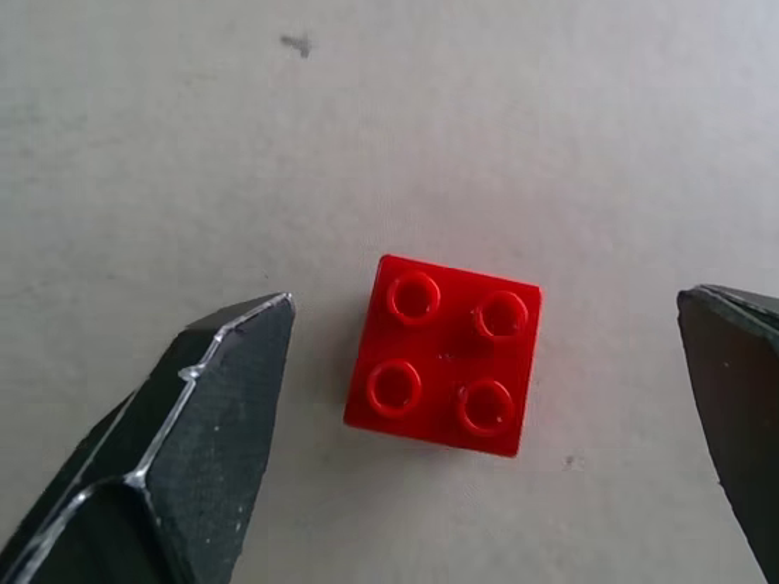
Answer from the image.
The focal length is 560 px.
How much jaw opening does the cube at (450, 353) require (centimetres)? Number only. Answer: 3.2
